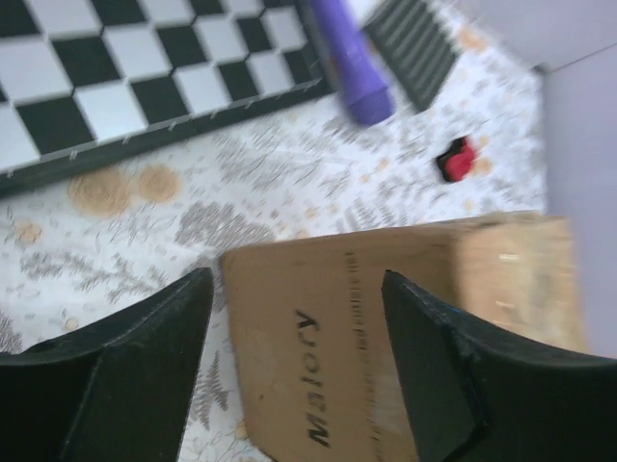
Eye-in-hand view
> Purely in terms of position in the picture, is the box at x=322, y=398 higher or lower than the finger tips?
Lower.
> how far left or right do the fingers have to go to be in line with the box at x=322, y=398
Right 14 mm.
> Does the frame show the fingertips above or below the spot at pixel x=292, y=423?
Above.
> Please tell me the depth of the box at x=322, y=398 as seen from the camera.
218 mm.
